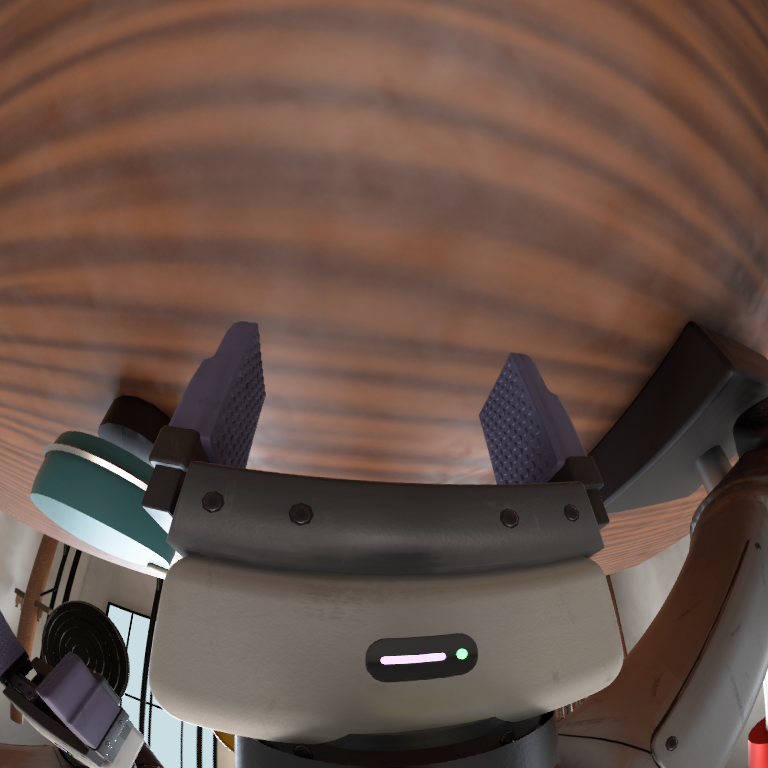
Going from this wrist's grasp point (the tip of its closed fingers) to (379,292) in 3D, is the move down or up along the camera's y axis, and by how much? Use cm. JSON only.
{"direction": "up", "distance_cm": 4.4}

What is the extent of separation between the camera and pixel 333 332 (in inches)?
7.39

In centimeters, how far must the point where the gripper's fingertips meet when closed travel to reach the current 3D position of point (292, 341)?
8.3

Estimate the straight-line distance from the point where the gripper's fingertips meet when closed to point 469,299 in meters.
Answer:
0.076

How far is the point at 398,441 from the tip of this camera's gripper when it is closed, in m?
0.140

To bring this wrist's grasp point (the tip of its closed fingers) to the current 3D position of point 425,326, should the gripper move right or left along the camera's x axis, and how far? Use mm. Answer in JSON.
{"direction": "right", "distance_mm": 24}

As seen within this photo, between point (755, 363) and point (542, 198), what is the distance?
0.259 m

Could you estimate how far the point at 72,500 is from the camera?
0.128 meters

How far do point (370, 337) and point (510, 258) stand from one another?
0.089m

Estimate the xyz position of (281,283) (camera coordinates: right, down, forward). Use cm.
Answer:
(-5.4, -5.2, 16.4)

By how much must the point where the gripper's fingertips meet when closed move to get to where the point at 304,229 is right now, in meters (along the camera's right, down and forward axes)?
(-0.037, -0.069, 0.014)

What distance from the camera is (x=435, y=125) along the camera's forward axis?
11.2 cm

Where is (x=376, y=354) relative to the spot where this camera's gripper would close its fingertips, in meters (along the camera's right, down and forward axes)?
(-0.004, -0.014, 0.069)

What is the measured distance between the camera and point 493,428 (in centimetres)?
13.3

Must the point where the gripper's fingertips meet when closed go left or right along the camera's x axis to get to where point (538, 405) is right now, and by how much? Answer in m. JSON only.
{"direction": "right", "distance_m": 0.052}

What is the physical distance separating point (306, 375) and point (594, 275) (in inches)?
7.37

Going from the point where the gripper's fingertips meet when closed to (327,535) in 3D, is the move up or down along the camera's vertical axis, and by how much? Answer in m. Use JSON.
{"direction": "down", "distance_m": 0.032}

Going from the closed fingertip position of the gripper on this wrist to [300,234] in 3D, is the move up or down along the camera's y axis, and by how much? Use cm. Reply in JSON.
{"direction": "up", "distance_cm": 6.8}

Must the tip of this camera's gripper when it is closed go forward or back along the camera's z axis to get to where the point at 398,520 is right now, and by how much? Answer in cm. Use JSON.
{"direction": "back", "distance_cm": 7.0}

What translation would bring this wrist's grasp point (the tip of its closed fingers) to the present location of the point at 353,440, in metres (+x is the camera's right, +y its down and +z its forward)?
(-0.023, 0.048, 0.128)
